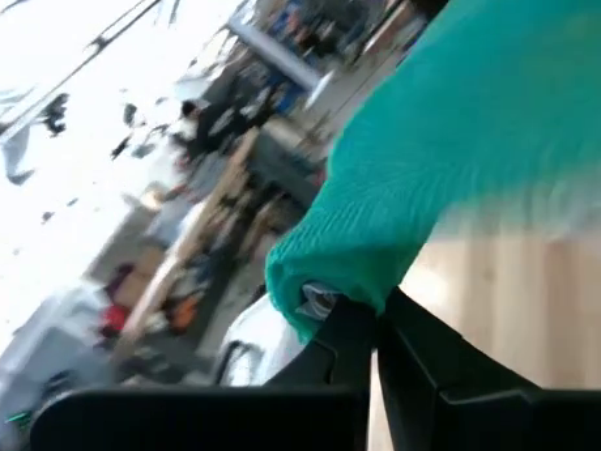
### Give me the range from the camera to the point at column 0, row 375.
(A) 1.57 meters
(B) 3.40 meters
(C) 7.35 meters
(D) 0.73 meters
(B) 3.40 meters

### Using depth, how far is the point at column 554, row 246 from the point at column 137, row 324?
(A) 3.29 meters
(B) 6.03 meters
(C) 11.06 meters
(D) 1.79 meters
(D) 1.79 meters

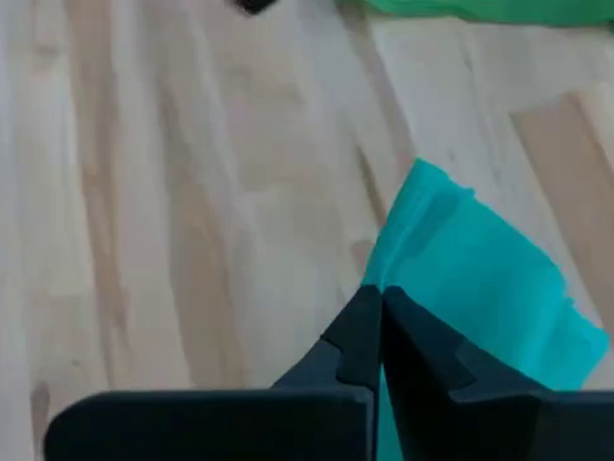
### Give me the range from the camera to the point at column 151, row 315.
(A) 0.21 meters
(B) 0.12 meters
(A) 0.21 meters

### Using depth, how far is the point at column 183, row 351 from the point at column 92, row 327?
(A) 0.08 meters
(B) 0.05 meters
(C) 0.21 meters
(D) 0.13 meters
(B) 0.05 meters

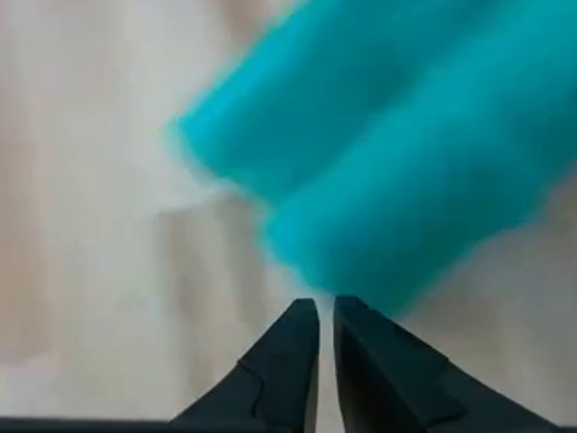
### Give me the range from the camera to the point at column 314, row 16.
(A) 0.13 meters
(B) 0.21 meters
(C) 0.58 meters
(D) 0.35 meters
(A) 0.13 meters

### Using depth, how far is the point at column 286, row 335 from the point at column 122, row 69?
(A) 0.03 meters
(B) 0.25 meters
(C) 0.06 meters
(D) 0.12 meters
(D) 0.12 meters

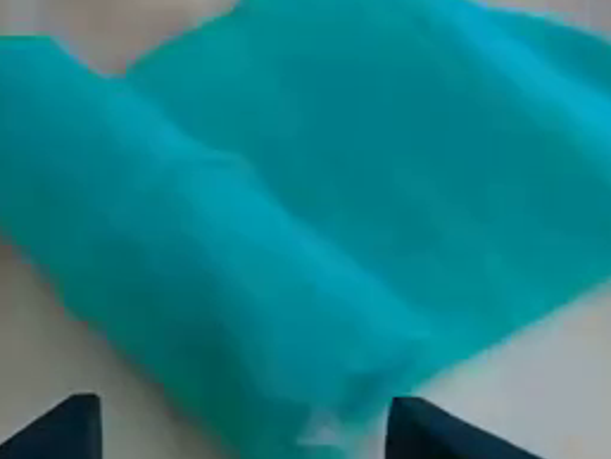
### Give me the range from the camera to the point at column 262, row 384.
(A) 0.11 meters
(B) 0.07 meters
(A) 0.11 meters

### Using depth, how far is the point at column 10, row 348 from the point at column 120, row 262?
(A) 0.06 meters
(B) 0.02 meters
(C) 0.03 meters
(C) 0.03 meters

